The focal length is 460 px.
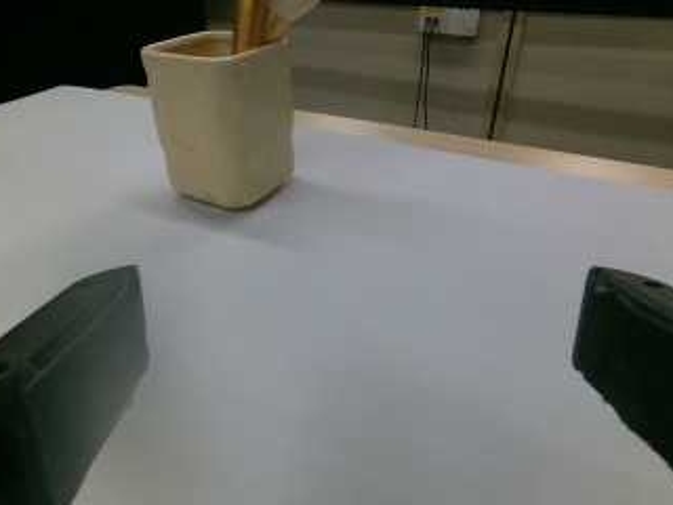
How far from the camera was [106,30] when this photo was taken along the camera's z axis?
47.59 inches

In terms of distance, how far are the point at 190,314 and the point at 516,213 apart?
9.20 inches

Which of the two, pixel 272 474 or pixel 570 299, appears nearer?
pixel 272 474

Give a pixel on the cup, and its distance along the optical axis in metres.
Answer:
[223, 116], 0.287 metres

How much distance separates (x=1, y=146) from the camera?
0.448 metres

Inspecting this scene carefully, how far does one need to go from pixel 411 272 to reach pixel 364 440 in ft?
0.379

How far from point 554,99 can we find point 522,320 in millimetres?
1349

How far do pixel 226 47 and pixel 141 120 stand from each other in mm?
204

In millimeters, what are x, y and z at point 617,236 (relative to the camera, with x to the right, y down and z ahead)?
(186, -10, 308)

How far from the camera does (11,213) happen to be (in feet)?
1.101

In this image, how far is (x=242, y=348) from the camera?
0.226 m

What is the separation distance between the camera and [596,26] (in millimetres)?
1245

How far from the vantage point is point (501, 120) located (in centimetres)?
146.5

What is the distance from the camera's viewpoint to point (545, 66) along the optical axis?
133.8cm

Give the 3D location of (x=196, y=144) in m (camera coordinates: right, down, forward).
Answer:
(-0.095, -0.073, 0.305)

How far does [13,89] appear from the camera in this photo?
3.496 feet

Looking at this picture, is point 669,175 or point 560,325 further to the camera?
point 669,175

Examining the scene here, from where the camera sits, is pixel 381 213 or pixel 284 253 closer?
pixel 284 253
